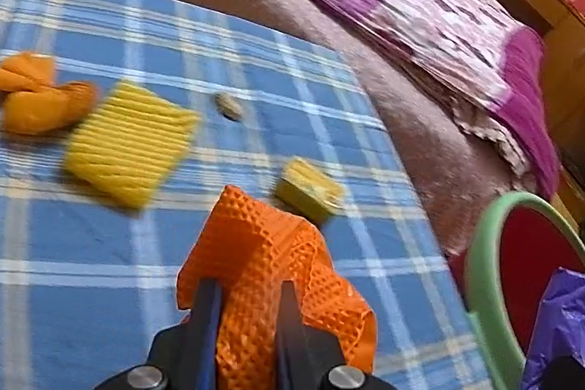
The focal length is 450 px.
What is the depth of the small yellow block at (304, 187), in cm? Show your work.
Actual size ≈ 4.3 cm
Endpoints: (282, 172), (338, 211)
Apparent size = √((338 − 282)² + (211 − 172)²) = 68 px
Distance = focal length × actual size / apparent size = 450 × 4.3 / 68 = 28.5 cm
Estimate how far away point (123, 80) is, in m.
0.293
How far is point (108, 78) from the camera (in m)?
0.287
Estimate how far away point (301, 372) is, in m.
0.079
